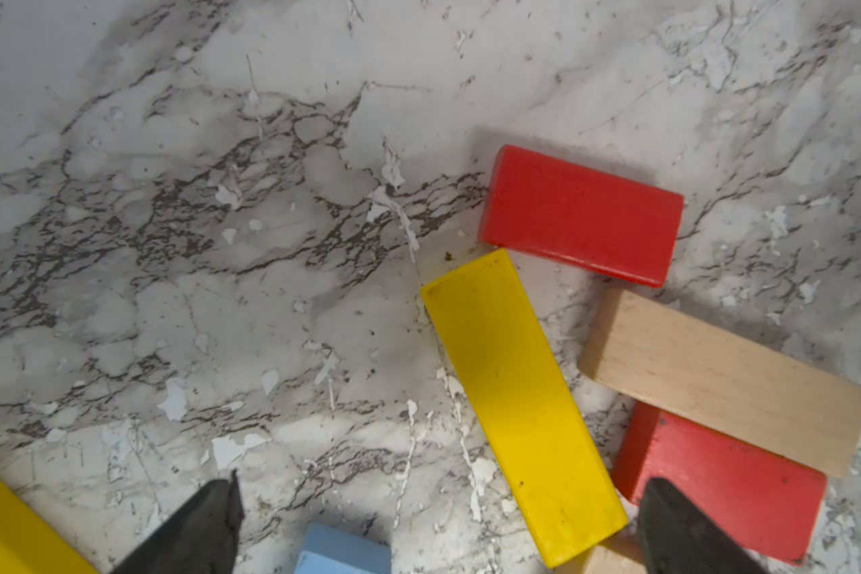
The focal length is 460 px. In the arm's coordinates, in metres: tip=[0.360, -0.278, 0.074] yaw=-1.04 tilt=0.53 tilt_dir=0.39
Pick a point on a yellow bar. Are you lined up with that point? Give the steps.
Yellow bar: pixel (478, 305)
Spot straight below the gripper: (414, 406)
Error right in the picture ≈ 0.020 m
Error up in the picture ≈ 0.034 m
Picture right, in the arm's axes = (cos(yaw), sin(yaw)) = (cos(-1.04), sin(-1.04)) = (0.506, -0.862)
Picture up, in the arm's axes = (-sin(yaw), cos(yaw)) = (0.862, 0.506)
Move = error right · picture right + error up · picture up = 0.020 · (0.506, -0.862) + 0.034 · (0.862, 0.506) = (0.039, 0.000) m
Target = tip + move = (0.360, -0.278) + (0.039, 0.000) = (0.399, -0.278) m
Distance to move = √(0.039² + 0.000²) = 0.039 m
Lined up (within 0.02 m)? 0.039 ≥ 0.02, so no
